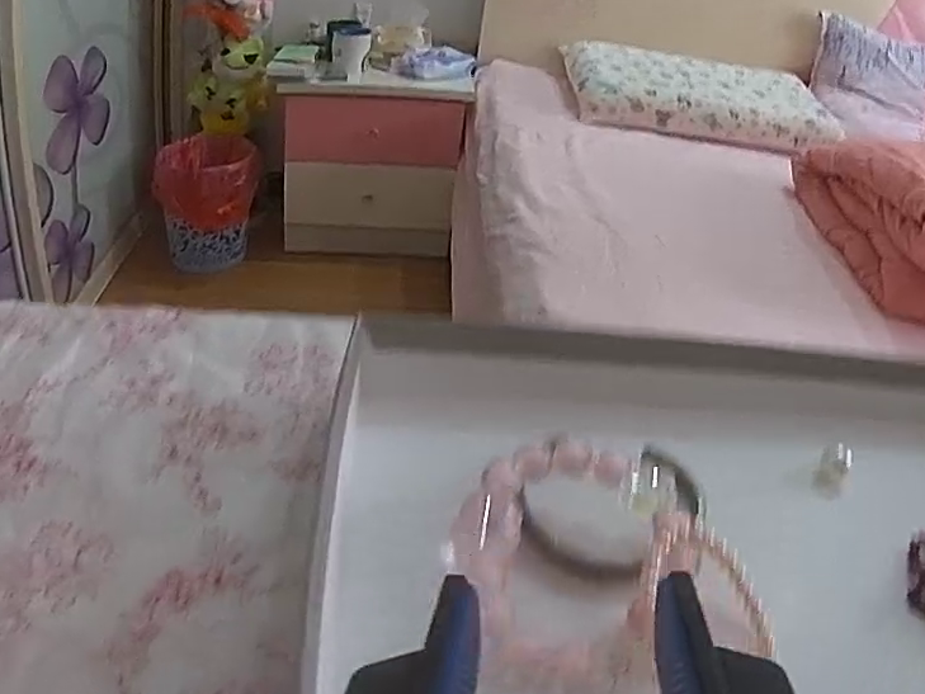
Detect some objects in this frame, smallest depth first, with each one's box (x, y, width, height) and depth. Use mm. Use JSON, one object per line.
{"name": "pearl earring", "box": [813, 443, 41, 52], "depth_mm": 308}
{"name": "red trash can", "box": [152, 133, 109, 141], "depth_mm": 1633}
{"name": "floral pillow", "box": [562, 42, 282, 110], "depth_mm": 1656}
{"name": "pink nightstand", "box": [277, 70, 198, 186], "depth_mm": 1791}

